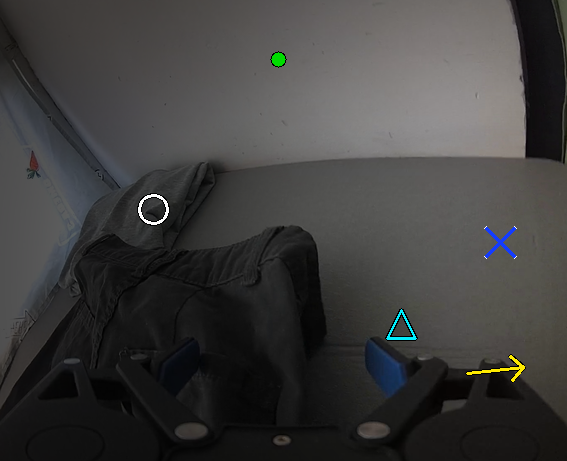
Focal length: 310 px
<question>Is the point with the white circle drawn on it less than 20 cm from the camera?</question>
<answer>No</answer>
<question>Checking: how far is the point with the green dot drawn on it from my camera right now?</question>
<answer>The point with the green dot drawn on it lies at roughly 26.3 cm from the camera.</answer>
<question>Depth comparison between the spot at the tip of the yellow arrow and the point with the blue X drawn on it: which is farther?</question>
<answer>Of the spot at the tip of the yellow arrow and the point with the blue X drawn on it, the more distant from the viewpoint is the point with the blue X drawn on it.</answer>
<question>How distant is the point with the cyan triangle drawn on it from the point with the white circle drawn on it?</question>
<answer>The Euclidean distance from the point with the white circle drawn on it to the point with the cyan triangle drawn on it measures 30.3 cm.</answer>
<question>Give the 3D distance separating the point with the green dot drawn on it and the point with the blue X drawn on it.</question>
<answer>The estimated distance from the point with the blue X drawn on it to the point with the green dot drawn on it is 24.7 cm.</answer>
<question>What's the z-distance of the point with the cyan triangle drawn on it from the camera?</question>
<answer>The range from the camera to the point with the cyan triangle drawn on it is 17.2 cm.</answer>
